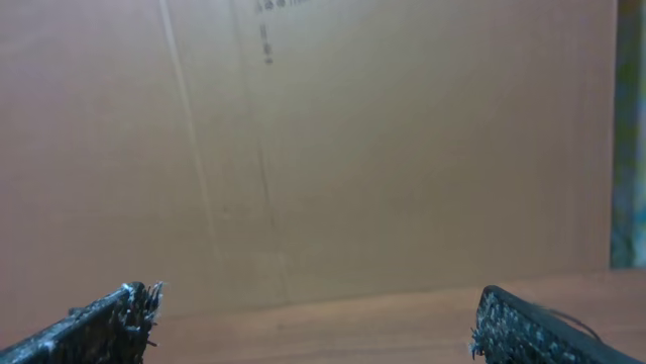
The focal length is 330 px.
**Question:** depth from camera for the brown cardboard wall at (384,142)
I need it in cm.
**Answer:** 65.2

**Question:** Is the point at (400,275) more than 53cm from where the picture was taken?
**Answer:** Yes.

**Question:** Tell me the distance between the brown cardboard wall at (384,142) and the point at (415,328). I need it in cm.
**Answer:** 34.9

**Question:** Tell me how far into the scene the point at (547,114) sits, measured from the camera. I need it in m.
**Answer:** 0.612

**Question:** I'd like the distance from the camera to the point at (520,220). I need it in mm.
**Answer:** 654

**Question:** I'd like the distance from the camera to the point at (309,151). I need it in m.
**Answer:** 0.670

